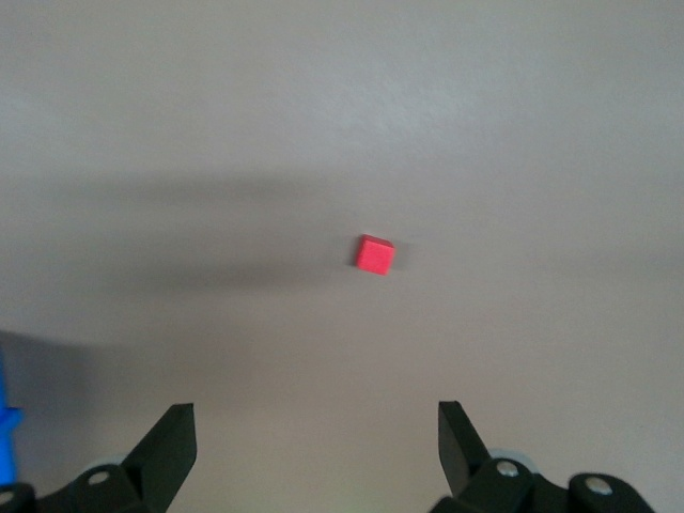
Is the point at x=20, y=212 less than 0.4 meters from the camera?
No.
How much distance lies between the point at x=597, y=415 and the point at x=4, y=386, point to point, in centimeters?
81 centimeters.
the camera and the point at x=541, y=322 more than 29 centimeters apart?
Yes.
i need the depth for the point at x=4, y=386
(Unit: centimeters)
53 centimeters.
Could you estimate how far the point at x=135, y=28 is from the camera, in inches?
17 inches.
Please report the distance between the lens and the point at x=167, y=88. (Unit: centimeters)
44 centimeters.
